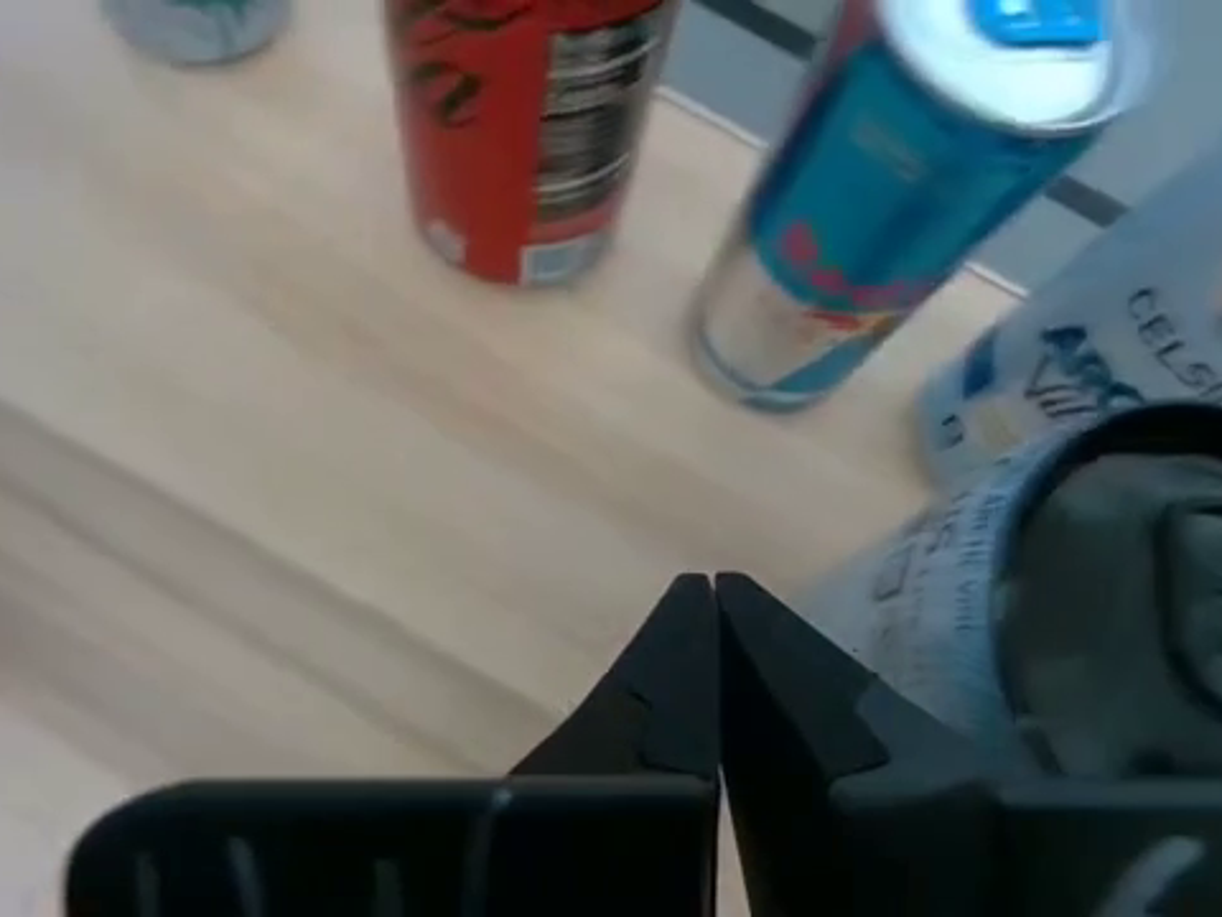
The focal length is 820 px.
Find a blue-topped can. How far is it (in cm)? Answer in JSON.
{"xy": [968, 90], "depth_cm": 13.3}
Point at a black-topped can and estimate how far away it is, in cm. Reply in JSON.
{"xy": [1149, 610], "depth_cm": 10.3}
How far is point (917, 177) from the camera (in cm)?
14.7
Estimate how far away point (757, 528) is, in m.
0.247
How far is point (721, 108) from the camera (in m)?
0.295
